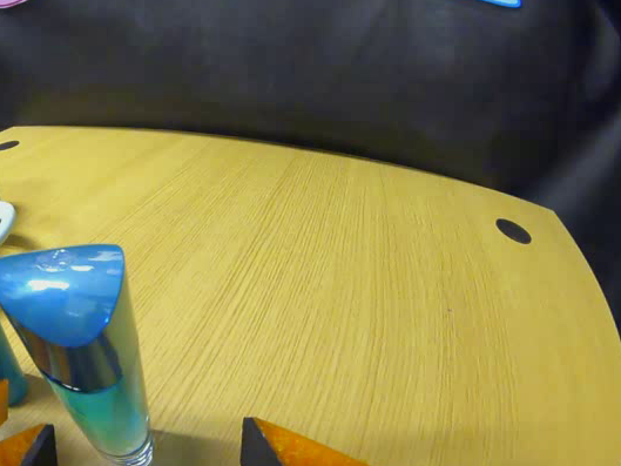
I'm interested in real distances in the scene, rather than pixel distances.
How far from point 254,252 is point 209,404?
0.17 metres

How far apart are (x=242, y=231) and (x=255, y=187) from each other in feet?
0.36

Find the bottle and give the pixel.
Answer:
[80, 343]

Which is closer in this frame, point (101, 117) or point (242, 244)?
point (242, 244)

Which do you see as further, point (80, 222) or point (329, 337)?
point (80, 222)

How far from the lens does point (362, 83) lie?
54.8 centimetres

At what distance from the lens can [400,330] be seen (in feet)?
0.97

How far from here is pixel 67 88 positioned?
1.887 ft

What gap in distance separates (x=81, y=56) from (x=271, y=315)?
62.7cm

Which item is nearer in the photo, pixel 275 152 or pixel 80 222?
pixel 80 222

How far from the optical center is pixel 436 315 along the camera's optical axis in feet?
1.04

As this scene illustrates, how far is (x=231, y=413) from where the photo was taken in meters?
0.20

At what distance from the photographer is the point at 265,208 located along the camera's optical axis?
42.7 centimetres

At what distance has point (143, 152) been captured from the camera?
0.53 m

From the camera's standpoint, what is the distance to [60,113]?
609 mm

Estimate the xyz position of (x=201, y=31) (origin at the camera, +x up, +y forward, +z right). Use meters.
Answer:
(0.369, 0.511, -0.131)

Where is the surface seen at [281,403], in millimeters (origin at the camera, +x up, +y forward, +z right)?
(-120, 219, -11)

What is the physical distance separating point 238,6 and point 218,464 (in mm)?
630
